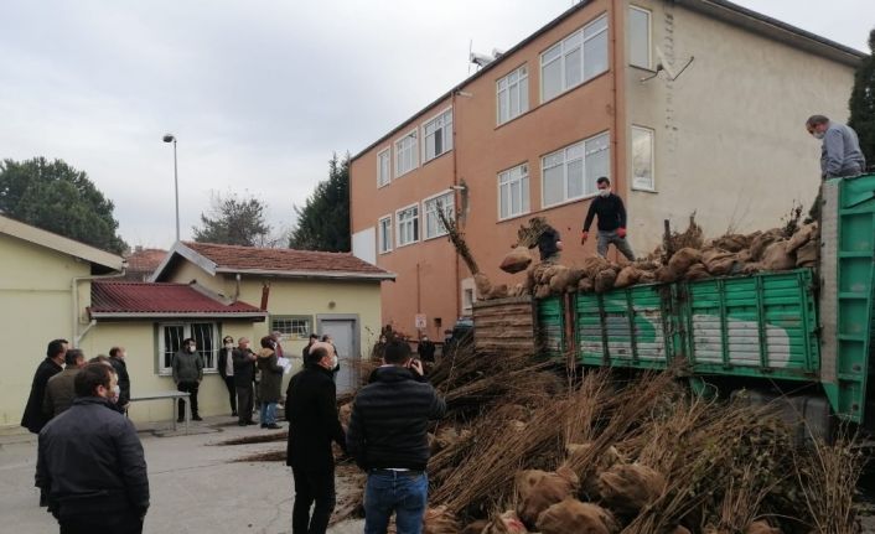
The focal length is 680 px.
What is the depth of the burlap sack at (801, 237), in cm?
629.1
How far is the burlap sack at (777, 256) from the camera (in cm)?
648.4
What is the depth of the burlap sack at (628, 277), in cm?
818.8
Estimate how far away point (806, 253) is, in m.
6.191
